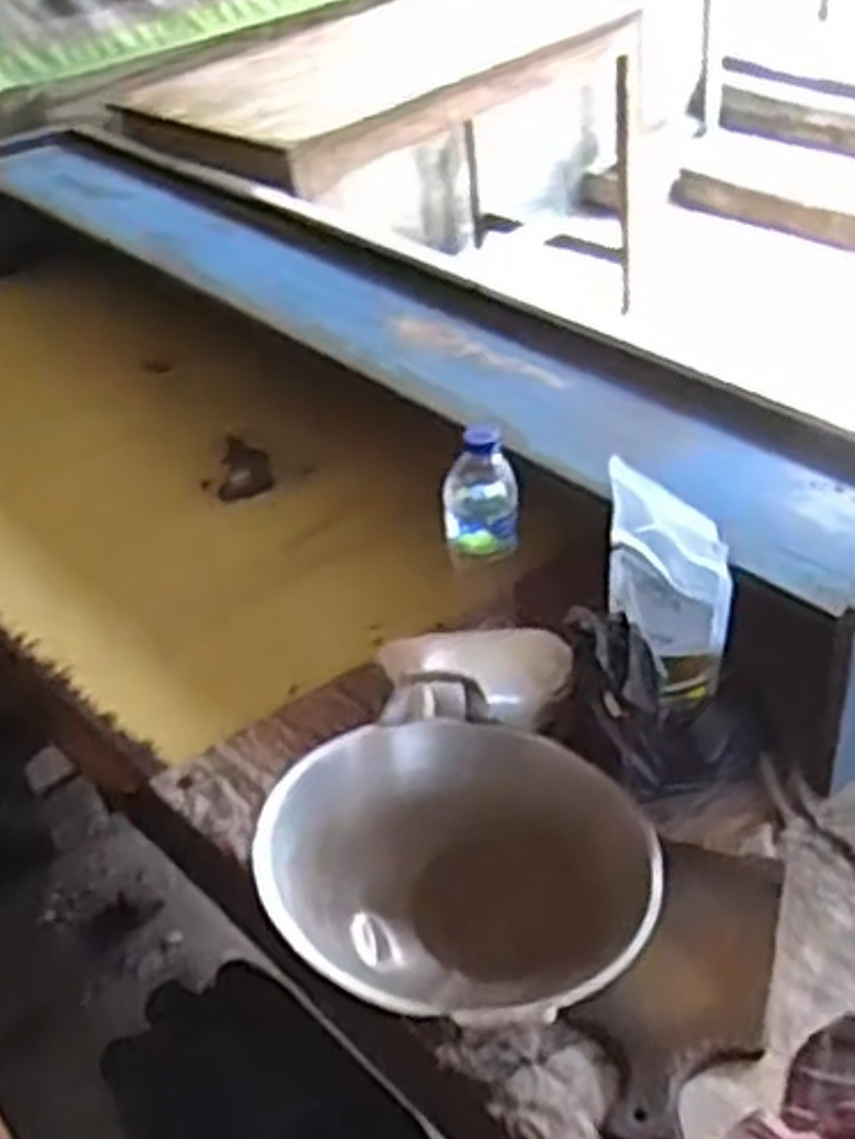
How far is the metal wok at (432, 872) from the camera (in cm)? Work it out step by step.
Opposite edges: (251, 872), (664, 872)
Real span ≈ 30.0 cm
Apparent span = 664 - 251 = 413 px
Focal length ≈ 1310 px
Depth = focal length × real span / apparent span = 1310 × 30.0 / 413 = 95.2 cm
